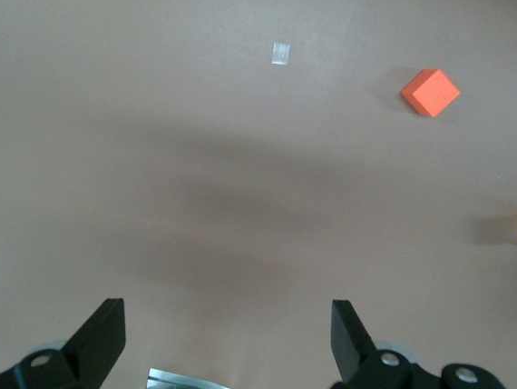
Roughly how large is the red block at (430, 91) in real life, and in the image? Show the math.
True span ≈ 6.1 cm
Opposite edges: (416, 77), (445, 107)
Span in the image = sqrt((445 - 416)^2 + (107 - 77)^2) = 42 px
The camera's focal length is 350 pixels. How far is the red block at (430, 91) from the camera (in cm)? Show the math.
Distance = focal length * true span / span in the image = 350 * 6.1 / 42 = 50.8 cm
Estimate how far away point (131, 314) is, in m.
0.676
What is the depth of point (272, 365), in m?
0.697
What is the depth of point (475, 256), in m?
0.617
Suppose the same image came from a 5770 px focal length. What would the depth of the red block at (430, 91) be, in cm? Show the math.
Distance = focal length * true span / span in the image = 5770 * 6.1 / 42 = 838.0 cm
